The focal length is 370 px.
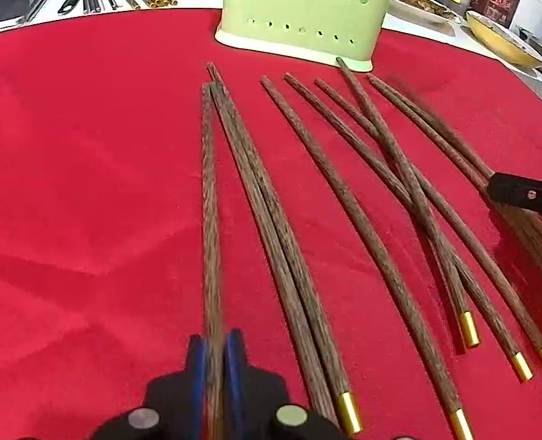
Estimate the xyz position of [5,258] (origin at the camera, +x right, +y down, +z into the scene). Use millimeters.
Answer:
(-115, 15, 132)

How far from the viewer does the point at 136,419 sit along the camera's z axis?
0.068 metres

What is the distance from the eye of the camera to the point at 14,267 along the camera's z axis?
130 millimetres

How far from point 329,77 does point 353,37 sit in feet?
0.156

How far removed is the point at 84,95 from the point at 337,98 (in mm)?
175

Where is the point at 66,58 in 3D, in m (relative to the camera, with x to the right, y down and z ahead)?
(-0.157, -0.136, 0.247)

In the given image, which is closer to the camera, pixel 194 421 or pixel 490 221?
pixel 194 421

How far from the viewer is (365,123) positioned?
0.244m

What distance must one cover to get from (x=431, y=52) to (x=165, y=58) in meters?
0.332

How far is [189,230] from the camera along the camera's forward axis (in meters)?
0.162

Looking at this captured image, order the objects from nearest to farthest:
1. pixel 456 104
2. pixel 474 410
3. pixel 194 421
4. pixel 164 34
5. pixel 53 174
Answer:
pixel 194 421
pixel 474 410
pixel 53 174
pixel 164 34
pixel 456 104

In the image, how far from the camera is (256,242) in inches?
6.49

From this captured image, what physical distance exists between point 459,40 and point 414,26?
0.109 m

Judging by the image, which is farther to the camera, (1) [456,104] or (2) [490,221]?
(1) [456,104]

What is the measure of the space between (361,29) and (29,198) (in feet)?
0.916

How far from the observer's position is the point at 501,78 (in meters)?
0.438

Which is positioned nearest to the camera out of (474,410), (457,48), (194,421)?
(194,421)

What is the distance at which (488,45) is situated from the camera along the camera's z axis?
1.859 feet

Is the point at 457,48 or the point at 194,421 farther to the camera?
the point at 457,48

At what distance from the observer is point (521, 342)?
0.160 m

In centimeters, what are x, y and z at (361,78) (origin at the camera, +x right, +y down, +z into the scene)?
(8.0, -12.2, 30.0)

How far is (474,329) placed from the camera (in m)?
0.146

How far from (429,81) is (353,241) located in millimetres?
256
